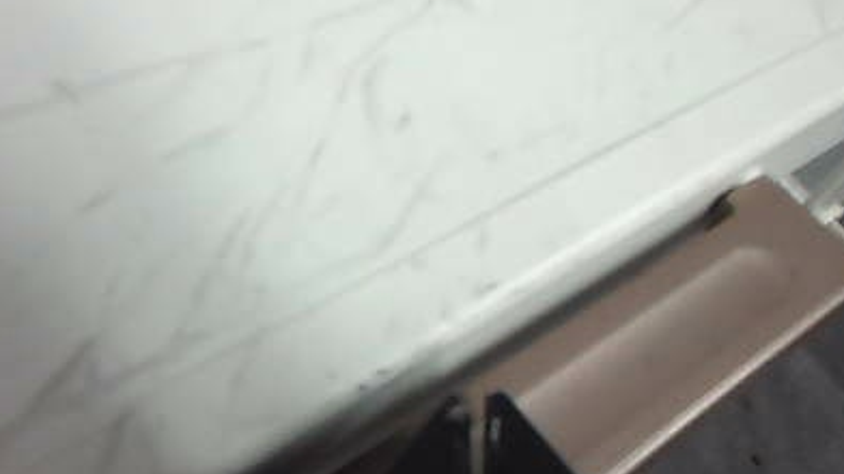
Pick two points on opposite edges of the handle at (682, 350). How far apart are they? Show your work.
Real size ≈ 2.3 cm
Edge pixels: (627, 281), (720, 397)
Size in the image = √((720 − 627)² + (397 − 281)²) = 149 px
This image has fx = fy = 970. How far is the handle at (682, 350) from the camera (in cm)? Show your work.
Depth = focal length × real size / size in the image = 970 × 2.3 / 149 = 15.0 cm
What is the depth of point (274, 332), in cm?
12.3
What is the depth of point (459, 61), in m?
0.16
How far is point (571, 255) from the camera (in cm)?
14.2
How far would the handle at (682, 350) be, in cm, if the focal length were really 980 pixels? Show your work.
Depth = focal length × real size / size in the image = 980 × 2.3 / 149 = 15.1 cm
